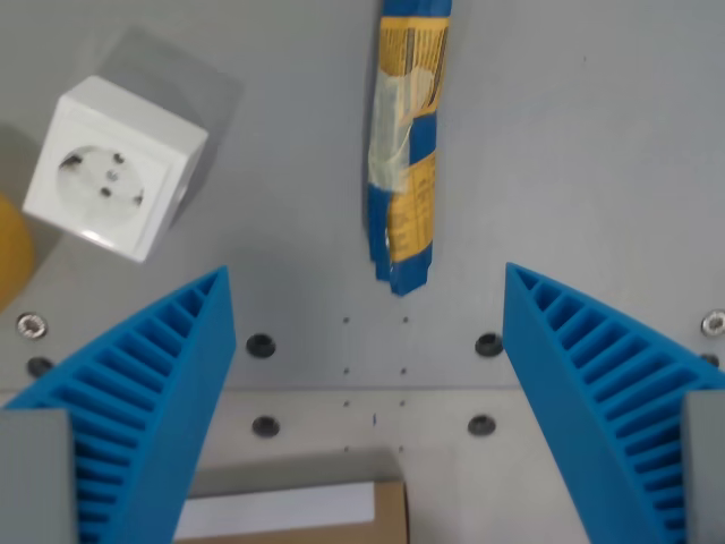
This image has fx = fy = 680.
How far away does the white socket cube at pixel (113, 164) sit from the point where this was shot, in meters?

0.335

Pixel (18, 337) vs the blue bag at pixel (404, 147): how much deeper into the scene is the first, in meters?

0.083

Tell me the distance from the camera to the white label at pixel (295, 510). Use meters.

0.445

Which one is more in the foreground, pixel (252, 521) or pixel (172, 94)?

pixel (172, 94)

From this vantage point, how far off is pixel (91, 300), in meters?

0.407

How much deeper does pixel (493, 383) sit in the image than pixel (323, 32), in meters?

0.092

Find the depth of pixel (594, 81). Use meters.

0.354

